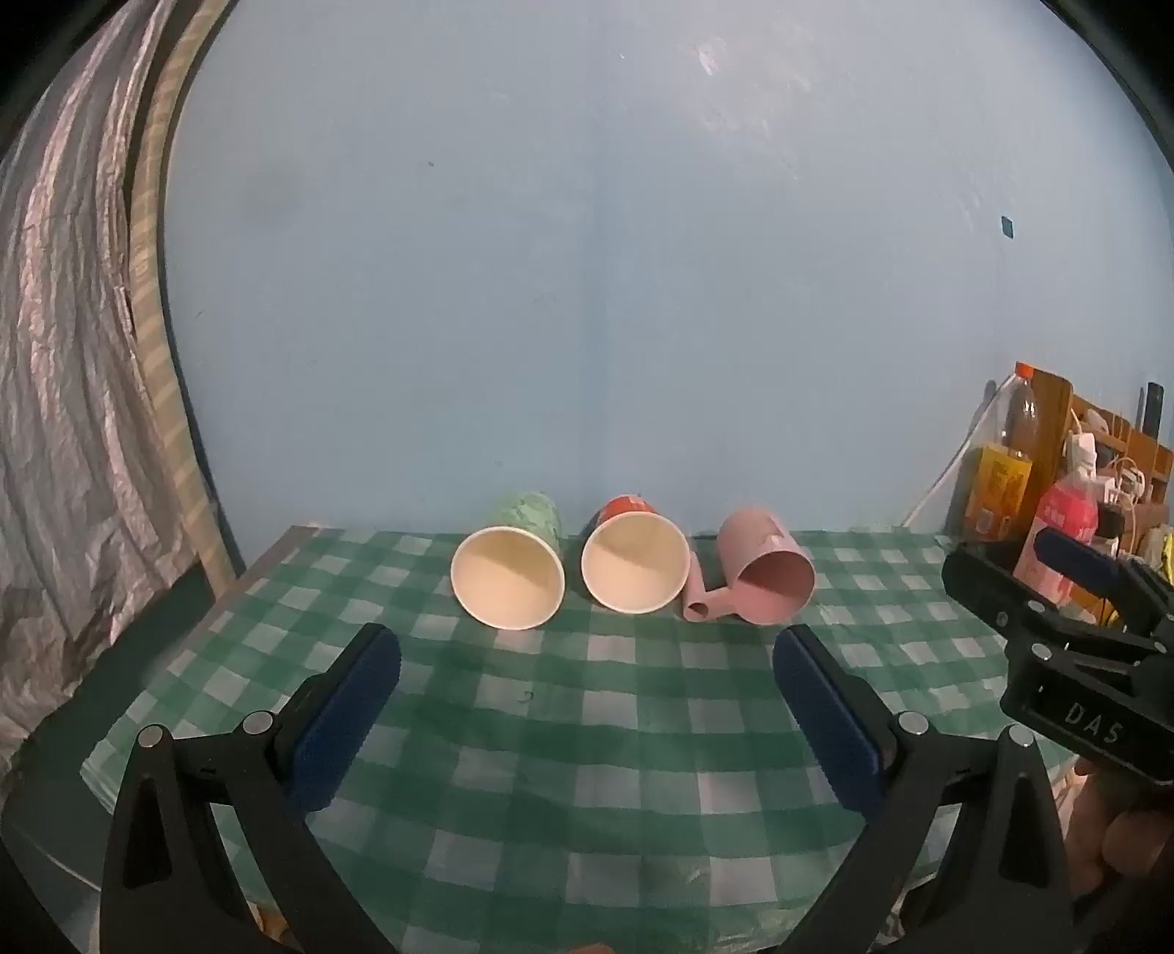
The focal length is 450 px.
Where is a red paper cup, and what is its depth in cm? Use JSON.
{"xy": [635, 558], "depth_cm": 40.3}
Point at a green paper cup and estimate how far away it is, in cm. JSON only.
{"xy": [511, 569], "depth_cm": 38.4}
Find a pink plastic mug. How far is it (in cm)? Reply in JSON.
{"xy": [764, 577], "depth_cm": 37.2}
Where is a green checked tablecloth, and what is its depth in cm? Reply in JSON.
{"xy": [588, 734], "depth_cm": 24.8}
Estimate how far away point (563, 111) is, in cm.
31.4
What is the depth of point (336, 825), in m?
0.165
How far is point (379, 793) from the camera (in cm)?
19.1
